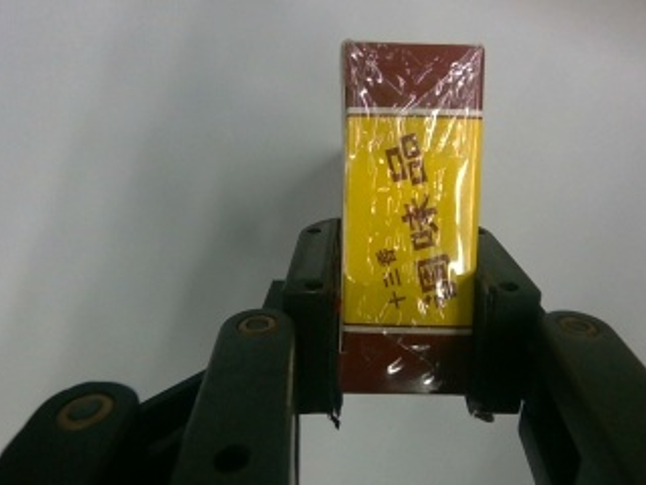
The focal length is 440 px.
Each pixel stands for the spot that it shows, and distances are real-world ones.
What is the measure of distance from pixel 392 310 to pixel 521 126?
0.478 ft

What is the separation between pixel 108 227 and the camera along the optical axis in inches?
8.07

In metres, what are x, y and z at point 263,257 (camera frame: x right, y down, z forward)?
(-0.027, 0.007, 0.203)

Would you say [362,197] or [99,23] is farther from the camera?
[99,23]

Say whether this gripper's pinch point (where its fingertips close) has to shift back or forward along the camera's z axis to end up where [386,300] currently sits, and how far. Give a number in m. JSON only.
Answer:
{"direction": "back", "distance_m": 0.027}

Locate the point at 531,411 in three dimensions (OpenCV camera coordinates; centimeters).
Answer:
(3.6, 2.9, 7.2)

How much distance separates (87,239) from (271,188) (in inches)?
3.43

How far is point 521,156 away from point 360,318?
145mm

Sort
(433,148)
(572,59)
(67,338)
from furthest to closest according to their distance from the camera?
(67,338), (572,59), (433,148)

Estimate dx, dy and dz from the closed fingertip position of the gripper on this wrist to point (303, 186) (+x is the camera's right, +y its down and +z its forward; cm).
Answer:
(-2.5, -3.3, 8.6)

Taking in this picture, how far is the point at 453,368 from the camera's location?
8.6 centimetres

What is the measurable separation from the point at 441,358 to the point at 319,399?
0.083ft

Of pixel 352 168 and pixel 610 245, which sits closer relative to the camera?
pixel 352 168

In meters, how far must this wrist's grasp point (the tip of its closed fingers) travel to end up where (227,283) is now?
0.111

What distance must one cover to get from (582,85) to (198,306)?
0.659 ft

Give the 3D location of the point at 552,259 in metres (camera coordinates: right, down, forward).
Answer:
(0.106, 0.008, 0.196)

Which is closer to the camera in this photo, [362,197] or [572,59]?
[362,197]

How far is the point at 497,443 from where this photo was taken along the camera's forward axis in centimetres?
20.6

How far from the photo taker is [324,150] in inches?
7.75

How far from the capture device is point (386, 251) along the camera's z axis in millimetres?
85

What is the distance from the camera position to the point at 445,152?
3.27 inches

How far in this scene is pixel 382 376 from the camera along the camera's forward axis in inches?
3.44

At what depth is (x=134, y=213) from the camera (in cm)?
20.4

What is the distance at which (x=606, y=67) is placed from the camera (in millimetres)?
187

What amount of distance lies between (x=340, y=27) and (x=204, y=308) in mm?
140

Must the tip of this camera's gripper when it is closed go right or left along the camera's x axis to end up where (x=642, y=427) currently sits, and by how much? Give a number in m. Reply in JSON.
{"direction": "right", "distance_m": 0.021}

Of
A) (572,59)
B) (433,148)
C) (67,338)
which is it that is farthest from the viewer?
(67,338)
